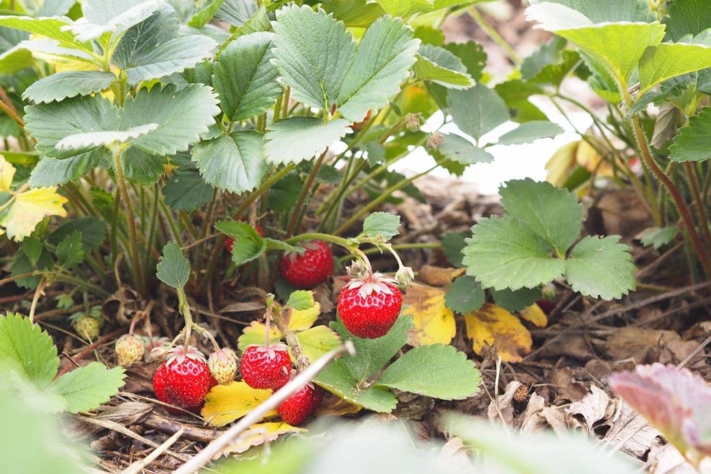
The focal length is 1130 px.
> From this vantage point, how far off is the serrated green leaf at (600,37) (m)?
0.459
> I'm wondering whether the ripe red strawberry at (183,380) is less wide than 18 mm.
no
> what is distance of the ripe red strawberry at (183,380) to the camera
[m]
0.496
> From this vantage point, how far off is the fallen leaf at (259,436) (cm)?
48.0
